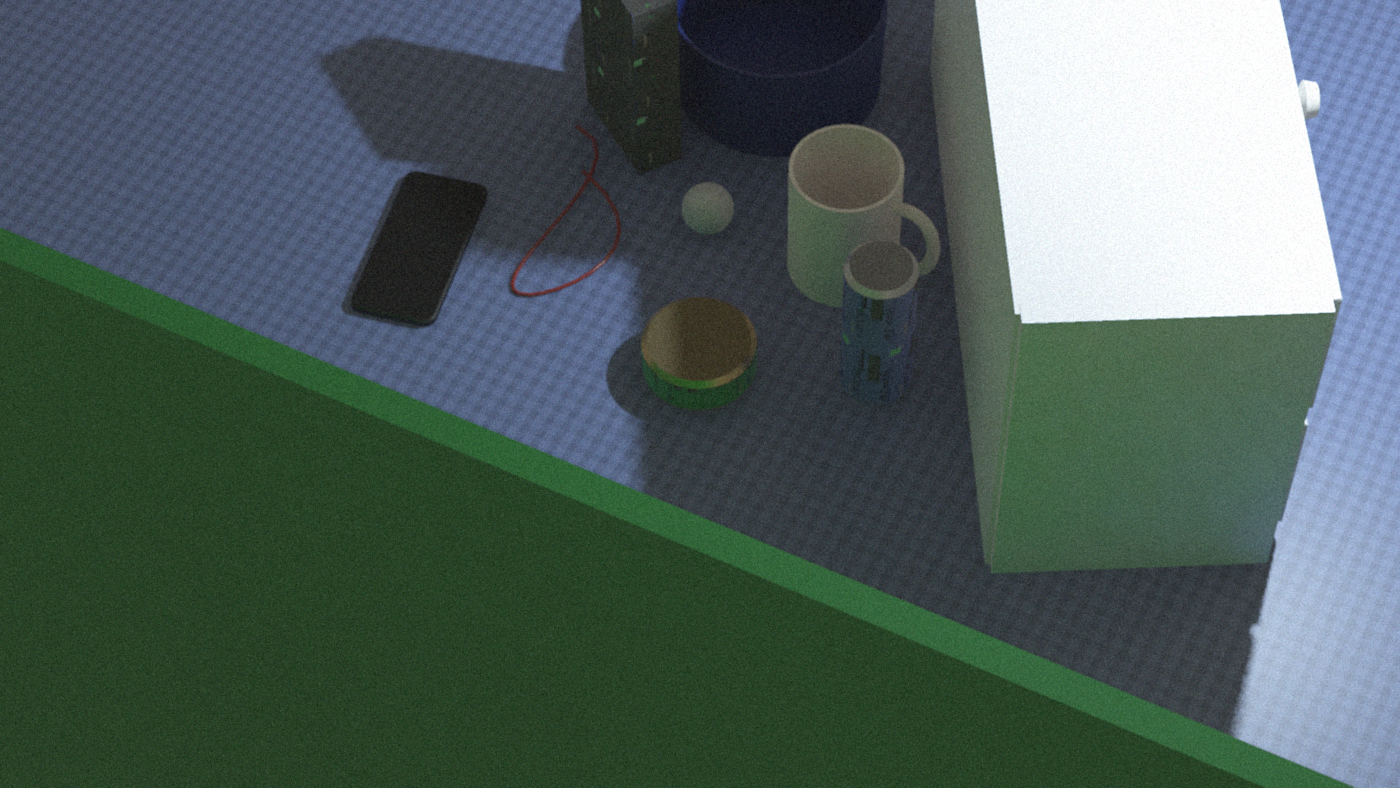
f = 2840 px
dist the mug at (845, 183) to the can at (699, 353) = 0.2m
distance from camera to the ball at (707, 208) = 2.2m
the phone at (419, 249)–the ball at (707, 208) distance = 0.2m
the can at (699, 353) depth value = 2.1m
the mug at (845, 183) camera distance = 2.2m
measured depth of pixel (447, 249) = 2.2m
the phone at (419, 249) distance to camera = 2.2m
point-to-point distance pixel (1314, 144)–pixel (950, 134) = 0.3m
